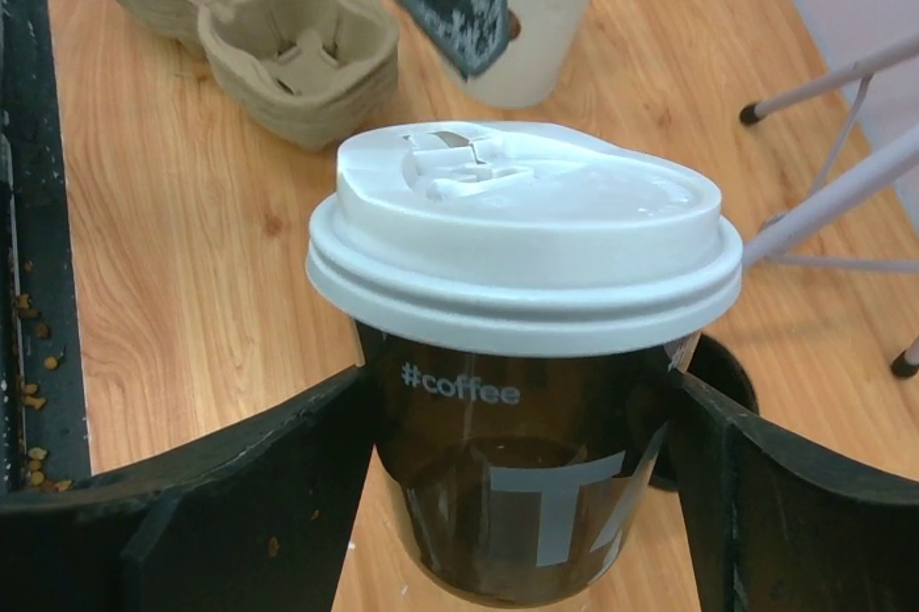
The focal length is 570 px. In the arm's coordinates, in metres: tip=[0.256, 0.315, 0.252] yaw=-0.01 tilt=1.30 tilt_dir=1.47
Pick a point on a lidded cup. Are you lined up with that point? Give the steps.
Lidded cup: at (517, 473)
Going straight down, the gripper lands at: (520, 380)
Offset right in the picture ≈ -0.007 m
Offset up in the picture ≈ -0.028 m
Picture right, in the arm's axes = (cos(yaw), sin(yaw)) = (cos(-0.01), sin(-0.01)) = (1.000, -0.010)
Picture up, in the arm's axes = (-sin(yaw), cos(yaw)) = (0.010, 1.000)
Move = offset right × picture right + offset up × picture up = -0.007 × (1.000, -0.010) + (-0.028) × (0.010, 1.000) = (-0.007, -0.028) m
Goal = tip + move = (0.256, 0.315) + (-0.007, -0.028) = (0.249, 0.287) m
Distance to move = √((-0.007)² + (-0.028)²) = 0.029 m
Lined up (within 0.02 m)? 0.029 ≥ 0.02, so no
